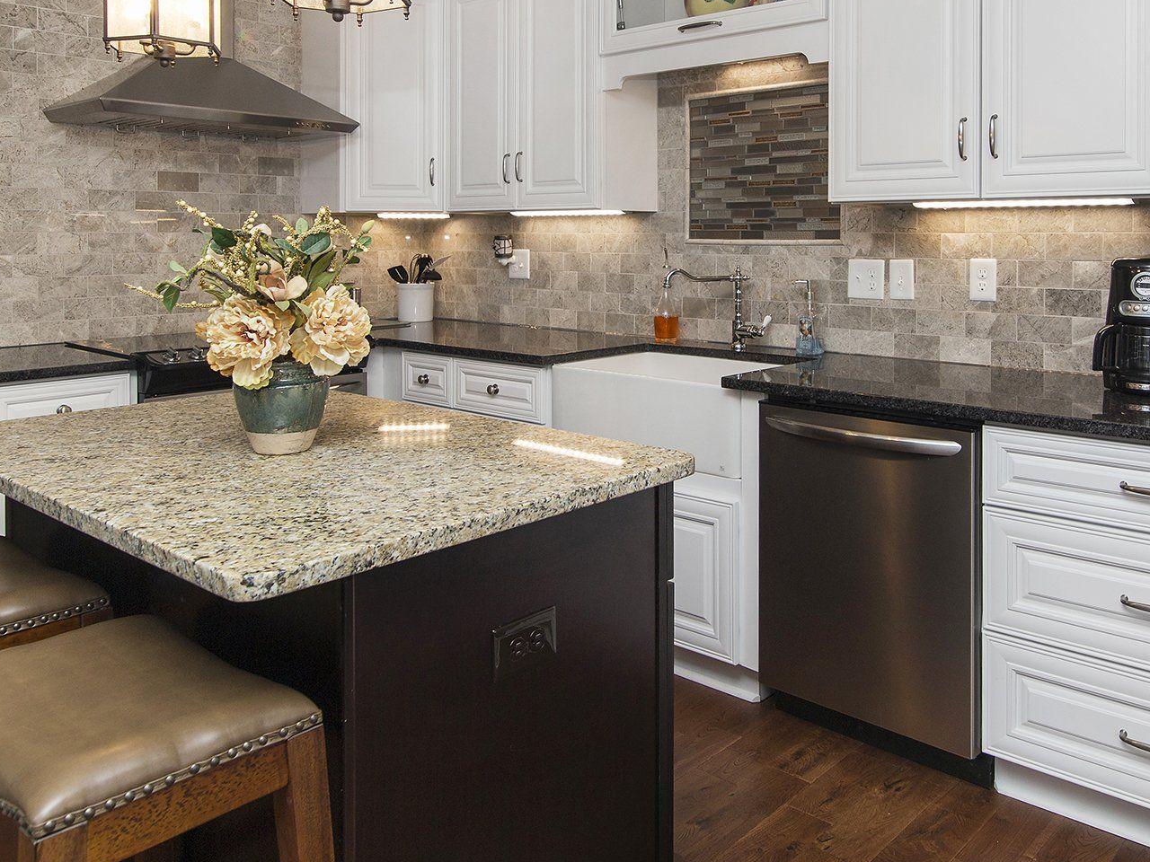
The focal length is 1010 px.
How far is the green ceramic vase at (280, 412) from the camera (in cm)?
170.6
